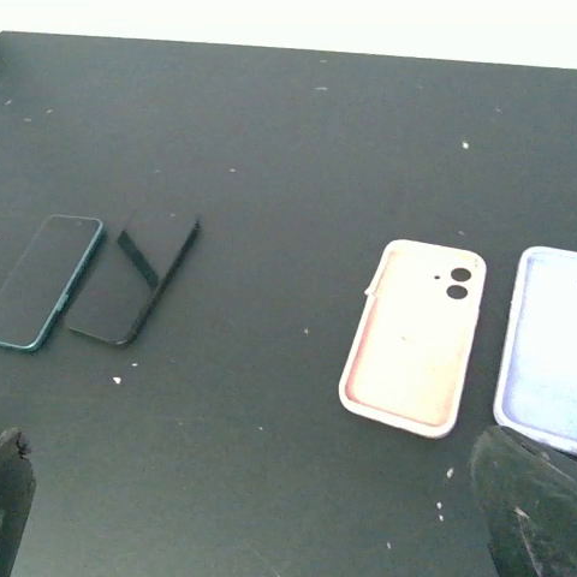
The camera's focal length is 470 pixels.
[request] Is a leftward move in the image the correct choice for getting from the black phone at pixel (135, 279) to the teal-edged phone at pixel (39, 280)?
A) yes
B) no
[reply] A
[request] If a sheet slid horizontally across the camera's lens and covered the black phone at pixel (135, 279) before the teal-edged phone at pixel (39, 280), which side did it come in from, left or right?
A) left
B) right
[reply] B
